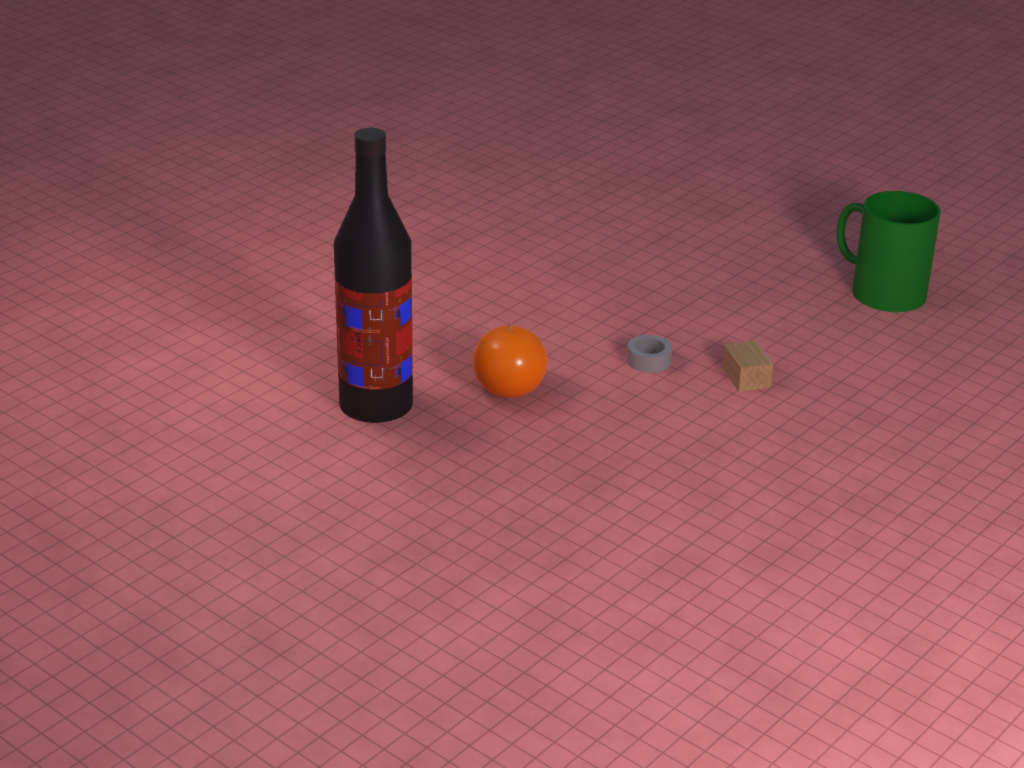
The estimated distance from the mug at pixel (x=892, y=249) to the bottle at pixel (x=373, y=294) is 0.6 metres.
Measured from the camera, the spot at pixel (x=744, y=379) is 1.9 metres away.
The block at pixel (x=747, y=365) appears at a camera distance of 1.9 metres.
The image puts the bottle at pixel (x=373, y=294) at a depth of 1.8 metres.
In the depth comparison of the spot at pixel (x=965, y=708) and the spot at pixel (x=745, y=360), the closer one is the spot at pixel (x=965, y=708).
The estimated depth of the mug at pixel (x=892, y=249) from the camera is 2.0 metres.
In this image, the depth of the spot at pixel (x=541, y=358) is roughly 1.9 metres.
